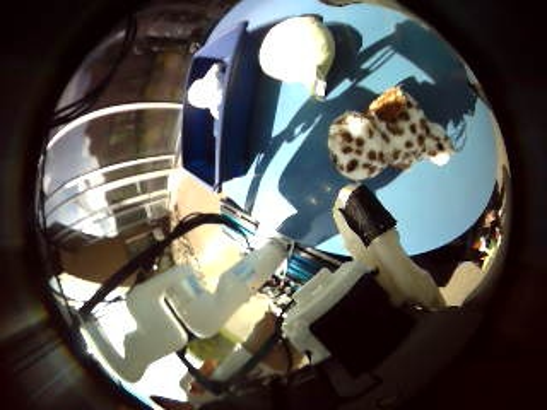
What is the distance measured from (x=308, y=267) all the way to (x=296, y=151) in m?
0.327

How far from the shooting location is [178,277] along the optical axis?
225mm

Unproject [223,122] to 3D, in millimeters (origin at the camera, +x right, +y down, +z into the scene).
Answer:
(-93, -149, 208)

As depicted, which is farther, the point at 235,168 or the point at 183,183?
the point at 183,183

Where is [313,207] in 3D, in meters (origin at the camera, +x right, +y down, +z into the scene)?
(0.083, 0.012, 0.256)

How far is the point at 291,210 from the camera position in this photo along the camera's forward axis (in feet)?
0.953

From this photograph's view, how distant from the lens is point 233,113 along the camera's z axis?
223 mm

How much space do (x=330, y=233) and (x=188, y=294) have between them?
0.335 meters

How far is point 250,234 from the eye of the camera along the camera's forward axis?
1.559ft

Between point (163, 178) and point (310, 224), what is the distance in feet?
10.828

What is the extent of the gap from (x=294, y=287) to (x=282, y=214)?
39.7 centimetres

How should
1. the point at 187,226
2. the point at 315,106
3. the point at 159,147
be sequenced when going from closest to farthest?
1. the point at 315,106
2. the point at 187,226
3. the point at 159,147

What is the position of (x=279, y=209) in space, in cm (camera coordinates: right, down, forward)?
(1.6, 1.8, 31.0)

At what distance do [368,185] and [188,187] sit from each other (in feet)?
9.930

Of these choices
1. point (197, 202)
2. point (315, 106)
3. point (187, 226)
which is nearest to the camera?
point (315, 106)

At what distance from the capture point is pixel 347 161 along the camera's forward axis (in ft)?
0.436

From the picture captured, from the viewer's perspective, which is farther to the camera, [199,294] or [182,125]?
[182,125]

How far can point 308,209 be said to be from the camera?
0.866 ft

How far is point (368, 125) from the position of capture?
0.104 meters

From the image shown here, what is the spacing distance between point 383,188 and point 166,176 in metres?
3.395

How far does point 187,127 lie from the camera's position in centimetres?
32.4

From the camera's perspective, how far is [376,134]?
10.3cm

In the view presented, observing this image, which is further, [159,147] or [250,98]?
[159,147]
